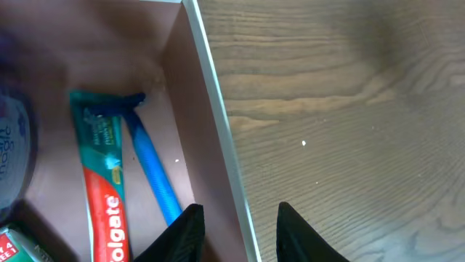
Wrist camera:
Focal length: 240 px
Would nudging the toothpaste tube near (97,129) leftward in the camera's view give it more room from the green packet near (19,250)?
no
If the toothpaste tube is the target, which direction of camera turn would correct the aim, right or left?
left
